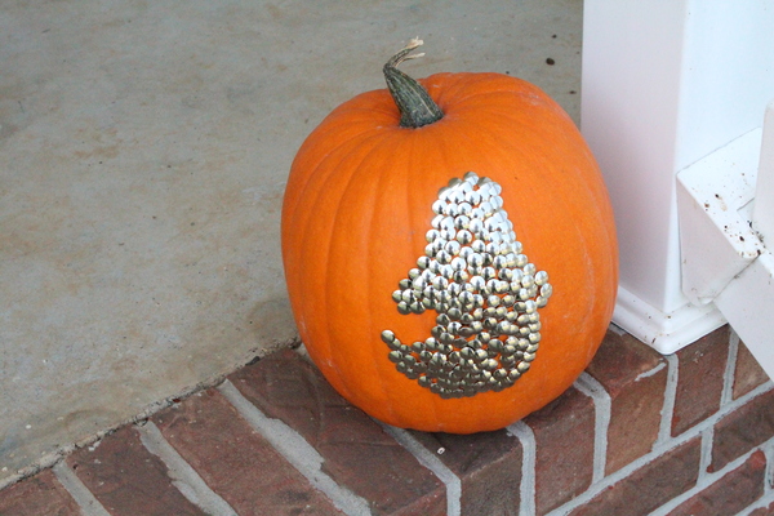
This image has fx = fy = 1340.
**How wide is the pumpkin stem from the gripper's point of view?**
2.4 cm

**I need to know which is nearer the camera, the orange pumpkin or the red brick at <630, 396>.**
the orange pumpkin

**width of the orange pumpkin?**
23.9 cm

